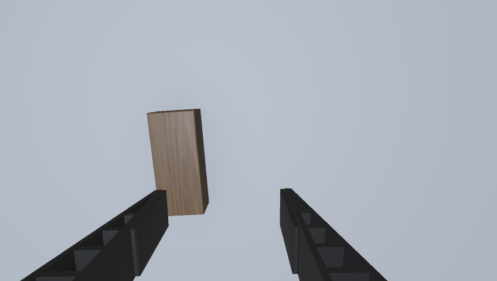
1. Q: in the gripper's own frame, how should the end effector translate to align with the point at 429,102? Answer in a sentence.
Jog 6 inches right and 2 inches up.
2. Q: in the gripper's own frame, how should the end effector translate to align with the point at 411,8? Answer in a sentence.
Jog 5 inches right and 4 inches up.
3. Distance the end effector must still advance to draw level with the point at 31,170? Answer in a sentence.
It's 4 inches.
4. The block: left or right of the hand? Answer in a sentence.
I'm going with left.
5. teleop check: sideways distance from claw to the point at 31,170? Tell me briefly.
Close to 6 inches left.
